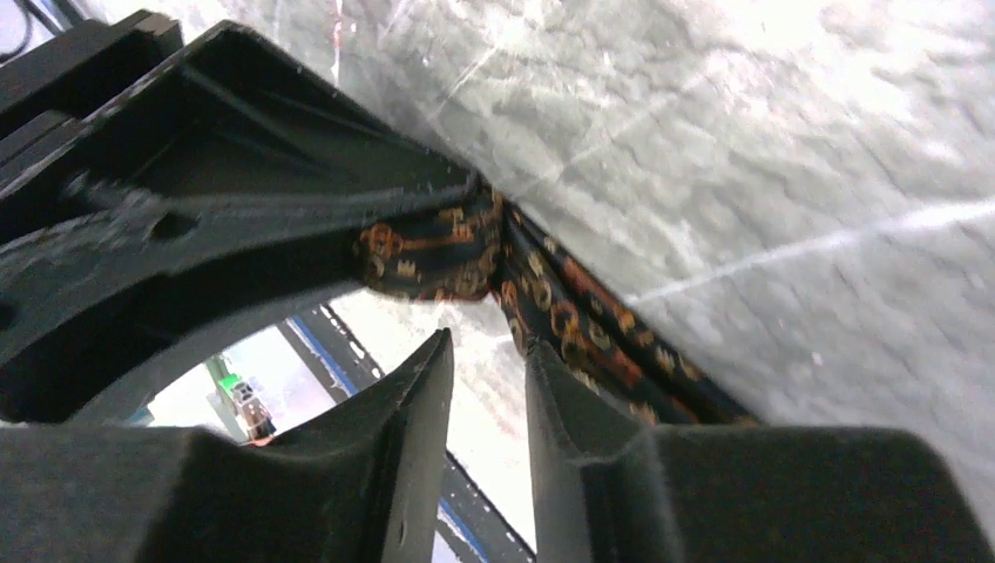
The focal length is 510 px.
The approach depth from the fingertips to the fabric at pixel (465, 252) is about 0.9in.
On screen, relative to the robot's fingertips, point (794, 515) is lower.
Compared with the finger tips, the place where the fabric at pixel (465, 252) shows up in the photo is higher.
